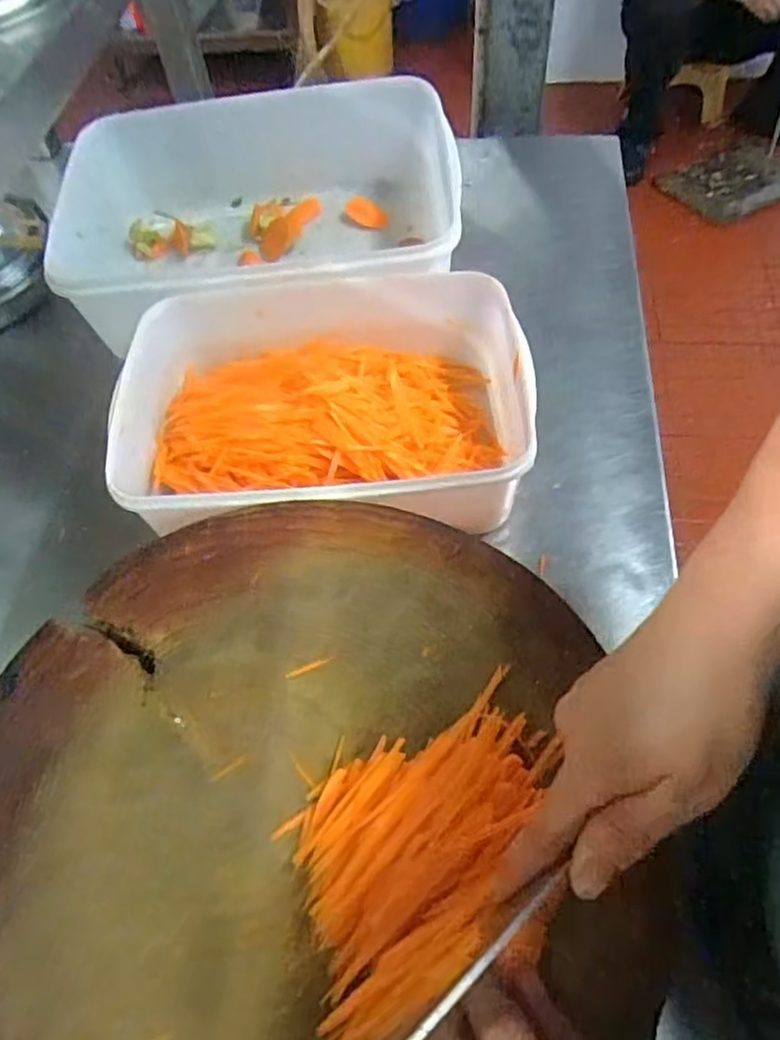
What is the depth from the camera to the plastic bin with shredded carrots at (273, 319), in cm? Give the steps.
Edges: (111, 401), (536, 401)
True size parallel to the image plane ≈ 36.7 cm
Size in pixels = 536 − 111 = 425 px
Focal length ≈ 690 px
Distance from the camera = focal length × true size ÷ size in pixels = 690 × 36.7 ÷ 425 = 59.6 cm
